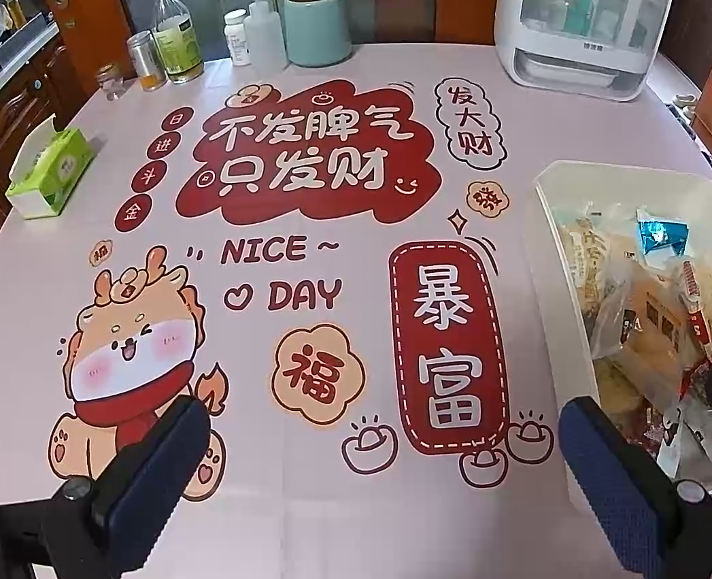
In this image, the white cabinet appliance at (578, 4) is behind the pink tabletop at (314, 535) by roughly 160 mm.
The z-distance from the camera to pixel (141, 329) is 384 mm.
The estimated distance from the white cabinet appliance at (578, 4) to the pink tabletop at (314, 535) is 715 mm.
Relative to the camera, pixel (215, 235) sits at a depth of 440 mm.
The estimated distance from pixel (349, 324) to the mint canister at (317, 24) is 480 mm.
